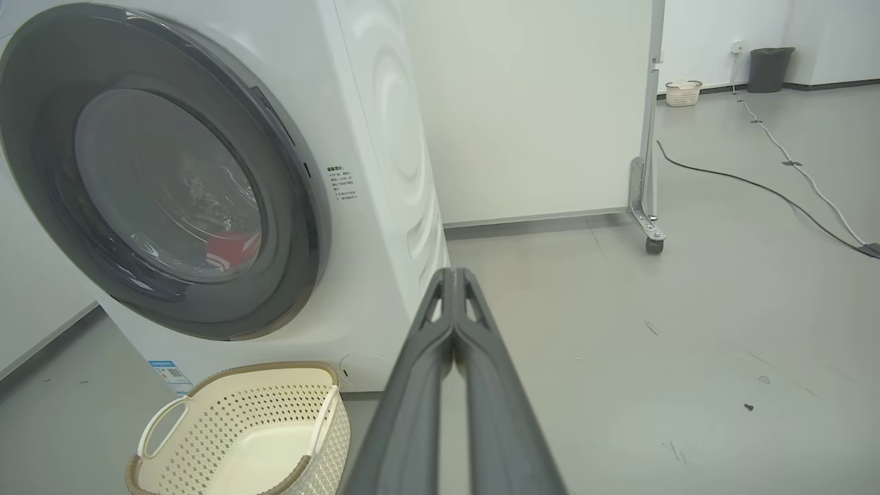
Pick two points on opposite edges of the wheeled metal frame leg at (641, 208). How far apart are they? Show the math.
True size ≈ 26.1 cm
Opposite edges: (630, 165), (654, 253)
Apparent size = √((654 − 630)² + (253 − 165)²) = 91 px
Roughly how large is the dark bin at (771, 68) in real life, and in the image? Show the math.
True size ≈ 25.4 cm
Opposite edges: (771, 48), (771, 91)
Apparent size = 91 − 48 = 43 px
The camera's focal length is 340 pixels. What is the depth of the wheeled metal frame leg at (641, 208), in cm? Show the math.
Distance = focal length × true size / apparent size = 340 × 26.1 / 91 = 97.5 cm
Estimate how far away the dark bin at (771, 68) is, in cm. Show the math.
Distance = focal length × true size / apparent size = 340 × 25.4 / 43 = 200.8 cm
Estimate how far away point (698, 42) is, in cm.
214.4
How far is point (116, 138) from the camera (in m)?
0.466
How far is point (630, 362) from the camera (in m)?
0.658
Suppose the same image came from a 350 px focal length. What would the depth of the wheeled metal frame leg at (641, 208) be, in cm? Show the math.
Distance = focal length × true size / apparent size = 350 × 26.1 / 91 = 100.4 cm
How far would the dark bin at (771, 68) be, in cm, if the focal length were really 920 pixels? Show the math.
Distance = focal length × true size / apparent size = 920 × 25.4 / 43 = 543.4 cm
